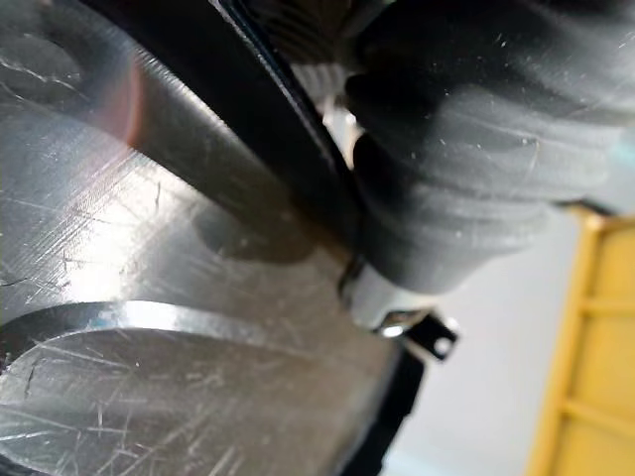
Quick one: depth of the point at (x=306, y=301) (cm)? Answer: About 11.2 cm.
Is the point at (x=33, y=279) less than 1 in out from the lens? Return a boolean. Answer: False
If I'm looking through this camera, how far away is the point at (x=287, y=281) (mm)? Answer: Looks like 105 mm.
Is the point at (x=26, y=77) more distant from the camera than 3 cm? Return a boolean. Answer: True
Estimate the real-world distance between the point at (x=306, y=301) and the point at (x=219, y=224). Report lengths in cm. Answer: Best guess: 4.3 cm.
